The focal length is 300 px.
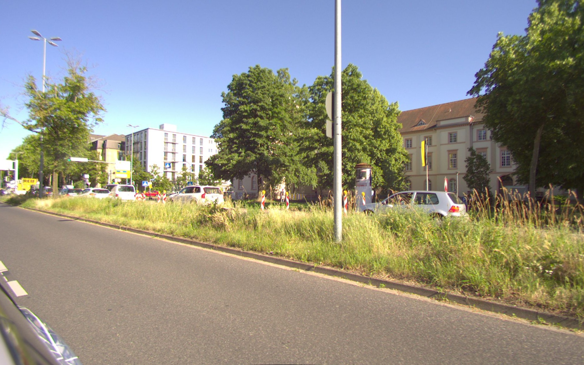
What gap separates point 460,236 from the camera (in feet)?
18.0

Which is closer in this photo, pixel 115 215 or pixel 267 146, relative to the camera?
pixel 115 215

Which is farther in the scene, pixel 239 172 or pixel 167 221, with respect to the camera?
pixel 239 172

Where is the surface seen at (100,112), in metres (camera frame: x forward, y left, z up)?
(22.10, 13.65, 4.89)

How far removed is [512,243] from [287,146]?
1321 inches

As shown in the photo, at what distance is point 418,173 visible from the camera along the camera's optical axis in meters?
55.1

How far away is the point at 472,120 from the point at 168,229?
5261 centimetres

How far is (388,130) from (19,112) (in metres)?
43.5

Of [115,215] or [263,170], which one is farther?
[263,170]

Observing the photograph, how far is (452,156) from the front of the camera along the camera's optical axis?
5053 cm

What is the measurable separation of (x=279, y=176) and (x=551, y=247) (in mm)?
41424

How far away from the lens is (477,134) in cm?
4831

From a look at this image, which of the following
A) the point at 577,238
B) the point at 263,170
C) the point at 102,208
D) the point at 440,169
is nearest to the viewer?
the point at 577,238

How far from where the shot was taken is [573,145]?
19712 millimetres

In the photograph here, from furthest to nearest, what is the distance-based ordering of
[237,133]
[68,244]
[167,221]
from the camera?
1. [237,133]
2. [167,221]
3. [68,244]

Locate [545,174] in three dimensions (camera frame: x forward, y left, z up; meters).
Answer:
(20.21, -17.16, 0.43)

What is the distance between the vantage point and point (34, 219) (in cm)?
1579

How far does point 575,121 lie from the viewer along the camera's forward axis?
18855 millimetres

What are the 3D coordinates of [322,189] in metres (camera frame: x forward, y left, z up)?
(47.95, -5.51, -1.21)

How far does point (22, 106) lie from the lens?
23653mm

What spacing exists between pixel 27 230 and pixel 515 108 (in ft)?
74.7

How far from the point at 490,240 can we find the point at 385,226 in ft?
6.74

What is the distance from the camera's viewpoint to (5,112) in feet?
66.4
